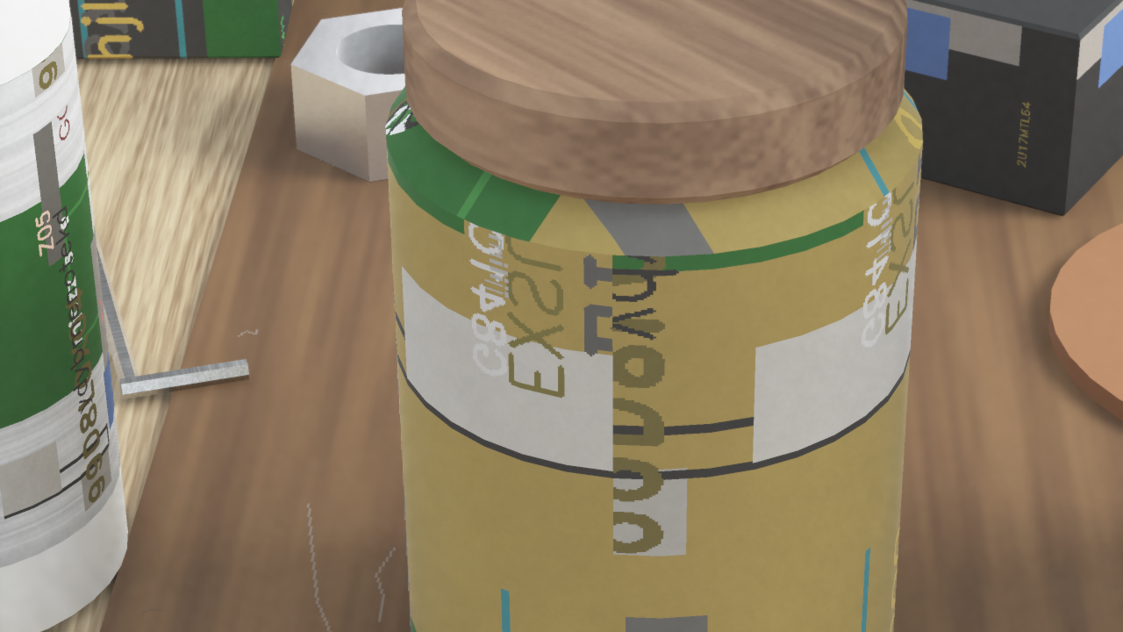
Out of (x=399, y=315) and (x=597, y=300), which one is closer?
(x=597, y=300)

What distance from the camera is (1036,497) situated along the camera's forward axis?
0.49 meters

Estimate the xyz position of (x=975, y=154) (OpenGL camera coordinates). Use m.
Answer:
(0.085, 0.033, -0.581)

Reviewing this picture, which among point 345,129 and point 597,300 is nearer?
point 597,300

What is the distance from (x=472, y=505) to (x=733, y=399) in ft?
0.14

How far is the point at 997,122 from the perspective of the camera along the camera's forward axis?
0.57 m

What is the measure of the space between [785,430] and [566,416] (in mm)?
30

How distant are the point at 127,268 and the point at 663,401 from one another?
0.689ft

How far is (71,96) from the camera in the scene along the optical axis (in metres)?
0.43

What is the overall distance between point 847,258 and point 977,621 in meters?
0.10

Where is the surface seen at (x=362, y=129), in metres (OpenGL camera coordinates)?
(-0.041, 0.039, -0.587)

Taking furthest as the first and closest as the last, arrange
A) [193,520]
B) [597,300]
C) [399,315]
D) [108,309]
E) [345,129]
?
[345,129] > [108,309] > [193,520] > [399,315] > [597,300]

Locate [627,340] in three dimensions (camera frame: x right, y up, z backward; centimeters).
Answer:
(0.9, -0.3, -37.9)

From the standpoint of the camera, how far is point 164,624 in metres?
0.46

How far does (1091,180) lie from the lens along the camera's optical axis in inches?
23.02

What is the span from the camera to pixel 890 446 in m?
0.41

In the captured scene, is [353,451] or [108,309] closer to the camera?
[353,451]

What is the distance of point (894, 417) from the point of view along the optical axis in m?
0.41

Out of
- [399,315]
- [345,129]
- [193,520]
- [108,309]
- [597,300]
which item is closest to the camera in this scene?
[597,300]

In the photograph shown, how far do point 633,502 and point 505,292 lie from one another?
3.5 cm

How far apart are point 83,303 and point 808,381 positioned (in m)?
0.12

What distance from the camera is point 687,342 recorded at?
37.9 cm

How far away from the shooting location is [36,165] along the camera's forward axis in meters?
0.43
